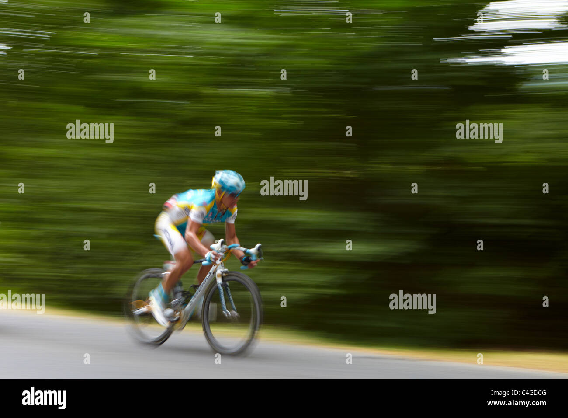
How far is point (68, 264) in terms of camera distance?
8766 mm

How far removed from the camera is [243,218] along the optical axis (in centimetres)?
769

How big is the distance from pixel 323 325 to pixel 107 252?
11.3ft

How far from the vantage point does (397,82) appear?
7328 mm

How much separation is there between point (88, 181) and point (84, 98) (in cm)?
129

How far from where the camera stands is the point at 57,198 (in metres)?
8.84

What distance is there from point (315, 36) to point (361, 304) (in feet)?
11.6

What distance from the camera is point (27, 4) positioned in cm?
923

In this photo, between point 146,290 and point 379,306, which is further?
point 379,306

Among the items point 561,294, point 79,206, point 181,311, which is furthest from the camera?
point 79,206

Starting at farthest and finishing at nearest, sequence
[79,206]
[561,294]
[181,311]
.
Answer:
[79,206], [561,294], [181,311]

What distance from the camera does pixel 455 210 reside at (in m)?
7.12

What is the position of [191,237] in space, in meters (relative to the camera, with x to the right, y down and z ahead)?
(-0.84, 0.25, 5.16)

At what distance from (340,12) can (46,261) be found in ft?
18.8

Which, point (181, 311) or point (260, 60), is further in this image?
point (260, 60)

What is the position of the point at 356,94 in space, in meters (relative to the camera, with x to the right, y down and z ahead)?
(0.94, -1.49, 7.41)

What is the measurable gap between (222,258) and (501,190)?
371cm

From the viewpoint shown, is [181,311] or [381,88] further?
[381,88]

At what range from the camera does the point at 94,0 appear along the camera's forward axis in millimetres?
8680

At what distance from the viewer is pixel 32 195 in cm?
898

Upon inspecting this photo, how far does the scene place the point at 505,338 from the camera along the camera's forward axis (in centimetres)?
704

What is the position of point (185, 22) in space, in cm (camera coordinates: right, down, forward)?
(-140, -263, 809)

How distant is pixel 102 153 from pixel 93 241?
51.9 inches
